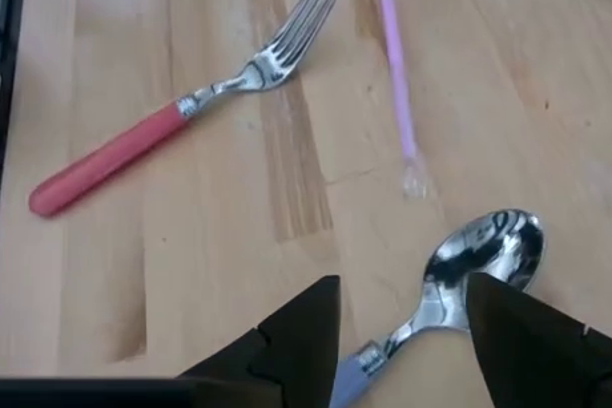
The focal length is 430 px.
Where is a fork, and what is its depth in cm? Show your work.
Pixel: (269, 68)
Opposite edges: (54, 214), (334, 3)
Span in the image = √((334 − 54)² + (214 − 3)²) = 351 px
True span ≈ 18.9 cm
Depth = focal length × true span ÷ span in the image = 430 × 18.9 ÷ 351 = 23.2 cm
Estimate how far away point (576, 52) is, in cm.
19.1
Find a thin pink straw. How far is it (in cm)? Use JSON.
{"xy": [405, 146], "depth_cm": 19.5}
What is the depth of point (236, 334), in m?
0.185
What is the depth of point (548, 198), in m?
0.173
